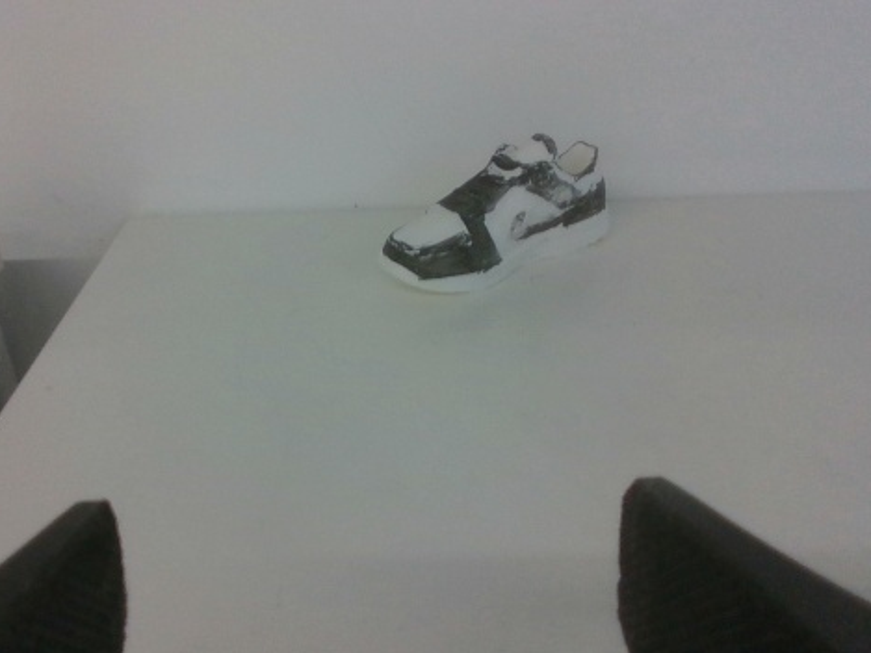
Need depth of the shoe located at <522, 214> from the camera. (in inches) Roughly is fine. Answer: 21 inches
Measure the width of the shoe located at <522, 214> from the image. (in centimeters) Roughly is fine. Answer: 7 centimeters
